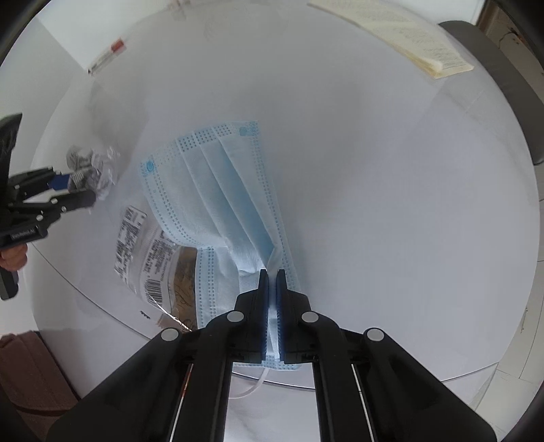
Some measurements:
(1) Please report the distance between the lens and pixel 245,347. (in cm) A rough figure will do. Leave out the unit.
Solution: 7
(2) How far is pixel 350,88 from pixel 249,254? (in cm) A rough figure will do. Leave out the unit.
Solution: 19
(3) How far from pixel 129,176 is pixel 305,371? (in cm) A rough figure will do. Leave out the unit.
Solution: 25
